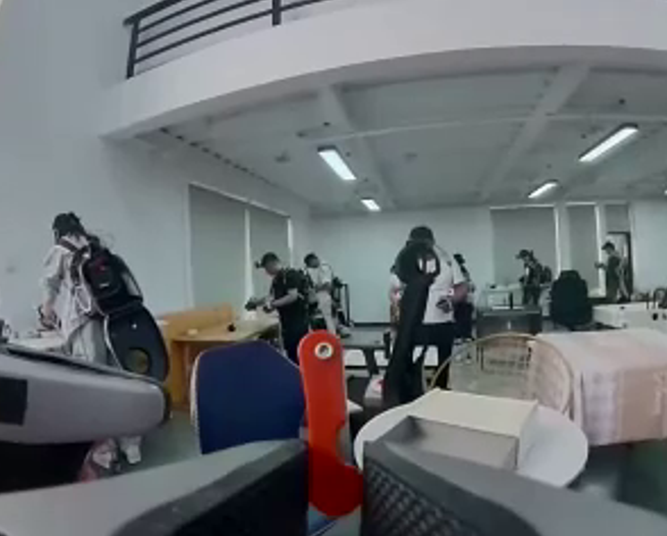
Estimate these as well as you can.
<question>The spot at [491, 114] is how far from the camera?</question>
<answer>10.4 feet.</answer>
<question>Any idea how far the spot at [85, 453] is from the spot at [513, 46]?</question>
<answer>8.1 feet.</answer>
<question>Does the camera see the spot at [600, 196] at a greater distance than the spot at [23, 214]?</question>
<answer>Yes.</answer>
<question>I'd like to know the distance between the spot at [600, 196] and the spot at [547, 116].</question>
<answer>9.1 feet.</answer>
<question>Looking at this photo, is the spot at [547, 116] farther from the camera than the spot at [513, 46]?</question>
<answer>Yes.</answer>
<question>Please tell me the depth of the spot at [85, 453] as seen from the camera.</question>
<answer>0.4 feet.</answer>
<question>Between the spot at [525, 185] and the spot at [491, 114], what's the distance?</question>
<answer>7.1 feet.</answer>
<question>What depth does the camera see the spot at [525, 185] at?</question>
<answer>15.9 feet.</answer>
